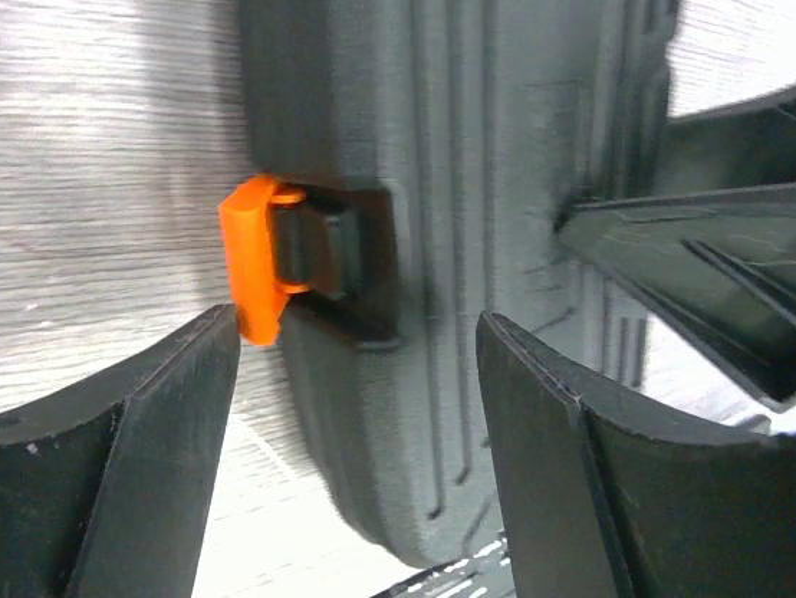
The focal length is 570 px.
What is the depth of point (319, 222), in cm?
14.2
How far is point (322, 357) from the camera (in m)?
0.16
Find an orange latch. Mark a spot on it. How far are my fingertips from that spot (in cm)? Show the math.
Where the fingertips would meet: at (355, 319), depth ≈ 14.9 cm
Orange latch: at (259, 295), depth ≈ 14.7 cm
Forward = object depth - fingertip depth = 14.7 - 14.9 = -0.2 cm
Right of the fingertips ≈ -2.5 cm
Down from the fingertips ≈ -0.7 cm
Distance = √(forward² + right² + down²) = √((-0.2)² + (-2.5)² + (-0.7)²) = 2.6 cm
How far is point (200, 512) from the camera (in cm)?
11.4
